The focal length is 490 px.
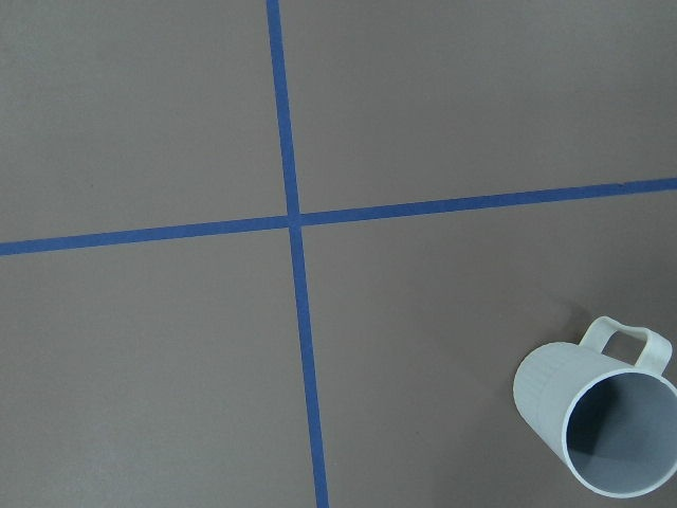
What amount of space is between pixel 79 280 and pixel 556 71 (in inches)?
16.46

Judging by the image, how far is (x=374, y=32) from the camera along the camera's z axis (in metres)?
0.391

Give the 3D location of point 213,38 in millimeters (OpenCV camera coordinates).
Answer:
(-100, -173, 390)

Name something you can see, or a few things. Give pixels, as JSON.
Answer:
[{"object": "loop handle", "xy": [624, 341]}]

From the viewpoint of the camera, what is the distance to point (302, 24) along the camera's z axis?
0.391 metres

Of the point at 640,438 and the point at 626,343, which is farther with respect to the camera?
the point at 626,343

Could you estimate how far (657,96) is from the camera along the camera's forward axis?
0.395 m

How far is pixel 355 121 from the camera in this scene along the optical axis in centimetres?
39.4

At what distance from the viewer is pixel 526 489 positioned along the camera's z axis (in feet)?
1.326

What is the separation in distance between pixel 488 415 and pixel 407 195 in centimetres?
19.1

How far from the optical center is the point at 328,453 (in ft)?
1.318

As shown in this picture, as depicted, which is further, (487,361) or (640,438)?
(487,361)

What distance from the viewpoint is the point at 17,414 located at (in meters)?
0.398

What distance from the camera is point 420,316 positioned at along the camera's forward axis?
399 millimetres

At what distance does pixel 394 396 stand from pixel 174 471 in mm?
189

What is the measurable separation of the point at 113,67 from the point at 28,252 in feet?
0.536

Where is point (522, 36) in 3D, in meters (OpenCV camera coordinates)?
(0.146, -0.176, 0.393)
